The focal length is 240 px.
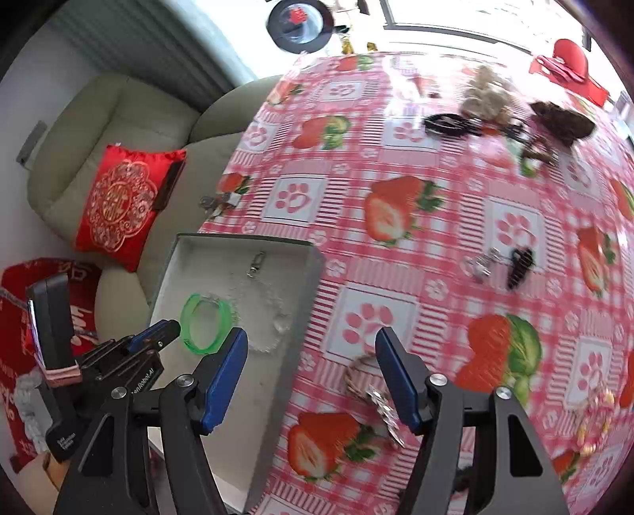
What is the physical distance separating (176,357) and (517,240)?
41.4 centimetres

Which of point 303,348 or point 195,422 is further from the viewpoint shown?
point 303,348

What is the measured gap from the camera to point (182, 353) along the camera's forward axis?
10.52 inches

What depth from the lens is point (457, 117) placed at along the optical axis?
22.8cm

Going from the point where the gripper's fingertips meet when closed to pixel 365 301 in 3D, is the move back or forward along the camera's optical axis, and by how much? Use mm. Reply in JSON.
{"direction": "forward", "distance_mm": 85}

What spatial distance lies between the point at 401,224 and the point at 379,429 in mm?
192

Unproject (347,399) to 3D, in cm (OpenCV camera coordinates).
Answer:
(3.2, 11.4, 19.0)

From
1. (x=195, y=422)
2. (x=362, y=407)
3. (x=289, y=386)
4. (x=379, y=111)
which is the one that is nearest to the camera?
(x=195, y=422)

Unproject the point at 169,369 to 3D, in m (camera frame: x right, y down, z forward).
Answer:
(-0.191, 0.134, 0.269)

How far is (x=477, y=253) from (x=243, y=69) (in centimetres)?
95.6

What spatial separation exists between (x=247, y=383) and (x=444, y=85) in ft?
1.664

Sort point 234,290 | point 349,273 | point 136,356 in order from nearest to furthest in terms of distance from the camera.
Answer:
point 136,356 < point 349,273 < point 234,290

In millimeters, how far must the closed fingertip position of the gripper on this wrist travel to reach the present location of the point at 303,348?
99

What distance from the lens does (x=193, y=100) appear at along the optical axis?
0.778m

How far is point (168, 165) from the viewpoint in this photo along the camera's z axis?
2.076ft

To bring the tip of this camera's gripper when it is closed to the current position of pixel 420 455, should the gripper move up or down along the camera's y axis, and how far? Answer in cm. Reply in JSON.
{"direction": "down", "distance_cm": 1.7}

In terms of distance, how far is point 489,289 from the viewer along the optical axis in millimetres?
173

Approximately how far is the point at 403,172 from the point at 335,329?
0.605ft

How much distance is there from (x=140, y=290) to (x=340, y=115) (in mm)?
627

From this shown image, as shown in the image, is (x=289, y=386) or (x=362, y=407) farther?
(x=289, y=386)

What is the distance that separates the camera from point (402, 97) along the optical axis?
285mm

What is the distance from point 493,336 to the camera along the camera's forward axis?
159 mm

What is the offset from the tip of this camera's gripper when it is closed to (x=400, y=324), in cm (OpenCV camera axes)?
(7.6, 1.1, 6.7)

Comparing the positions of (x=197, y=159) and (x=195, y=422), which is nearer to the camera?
(x=195, y=422)

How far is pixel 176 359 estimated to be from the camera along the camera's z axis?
268 millimetres

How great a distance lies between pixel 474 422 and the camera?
0.202 feet

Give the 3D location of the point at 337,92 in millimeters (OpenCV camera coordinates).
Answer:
(46, -312, 344)
